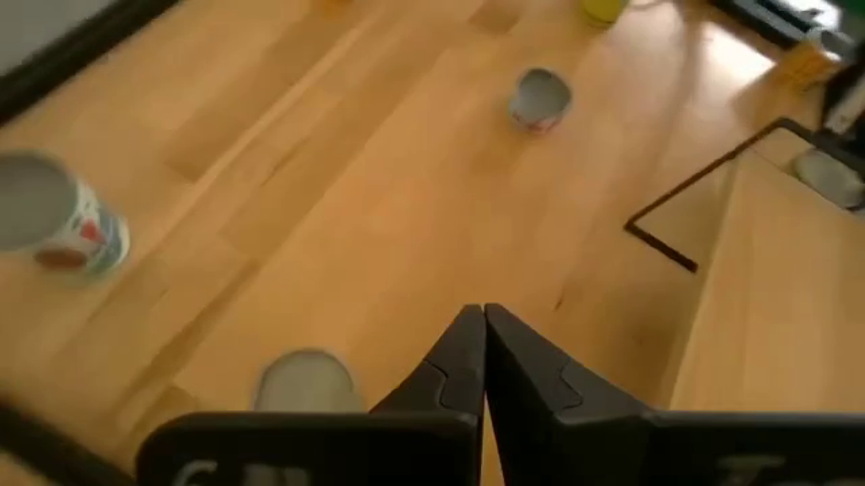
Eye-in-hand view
distance, fingertips to the pink-labelled can at pixel (x=58, y=223) (mm) ... 295
